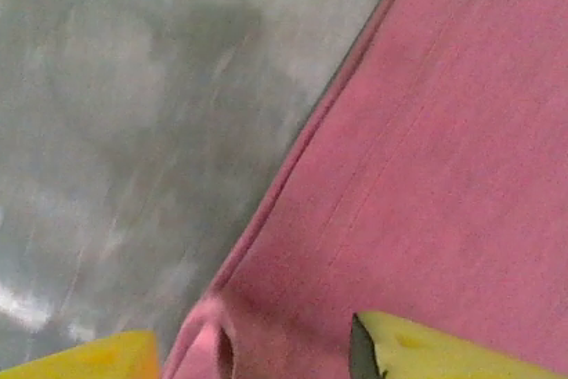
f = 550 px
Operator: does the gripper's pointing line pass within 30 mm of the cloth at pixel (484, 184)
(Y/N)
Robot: N
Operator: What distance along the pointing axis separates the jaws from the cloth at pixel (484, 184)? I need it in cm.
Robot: 5.7 cm more.
